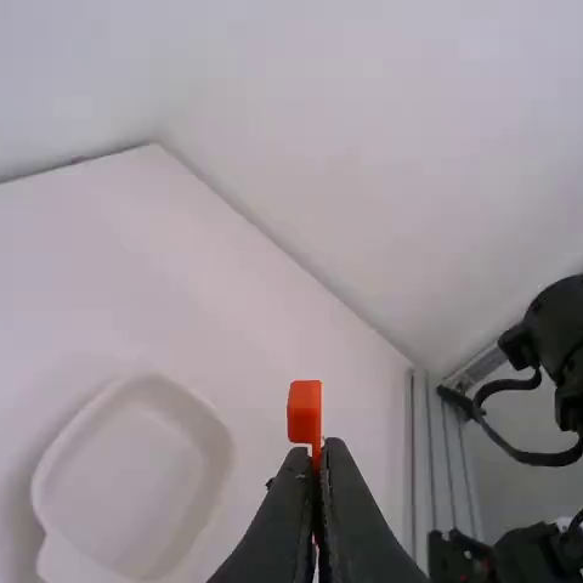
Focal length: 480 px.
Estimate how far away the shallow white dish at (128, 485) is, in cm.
40.0
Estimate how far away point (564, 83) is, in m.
0.774
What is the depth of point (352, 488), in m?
0.071
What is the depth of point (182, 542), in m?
0.399
